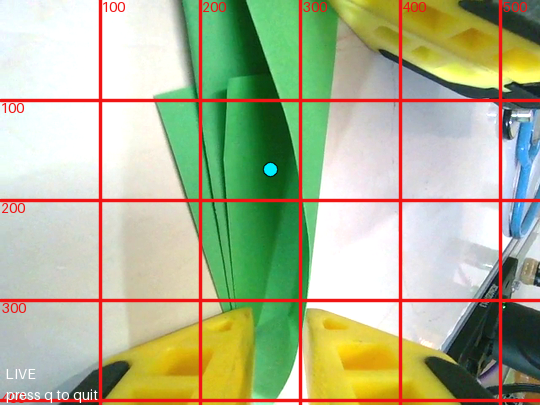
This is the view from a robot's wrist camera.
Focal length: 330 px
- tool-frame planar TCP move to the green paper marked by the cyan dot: Left 0.1 inches, up 1.7 inches
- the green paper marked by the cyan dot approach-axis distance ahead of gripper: 0.4 inches
